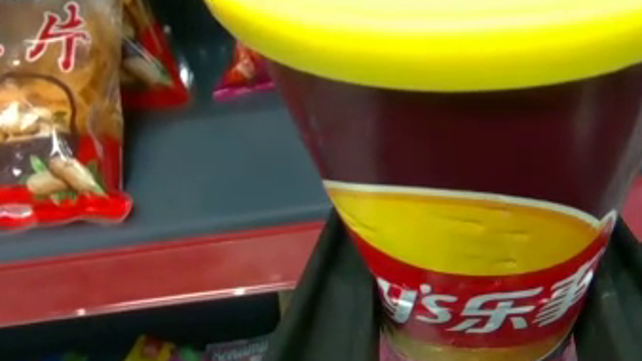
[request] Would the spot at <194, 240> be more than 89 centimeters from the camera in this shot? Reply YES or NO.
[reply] NO
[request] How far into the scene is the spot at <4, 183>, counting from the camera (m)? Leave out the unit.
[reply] 0.431
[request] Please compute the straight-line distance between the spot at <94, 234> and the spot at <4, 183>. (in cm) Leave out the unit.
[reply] 6.9
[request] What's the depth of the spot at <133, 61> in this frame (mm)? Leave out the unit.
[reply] 532
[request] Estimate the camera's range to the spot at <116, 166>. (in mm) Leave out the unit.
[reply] 448
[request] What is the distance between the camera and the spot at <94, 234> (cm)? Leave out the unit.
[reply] 41.2
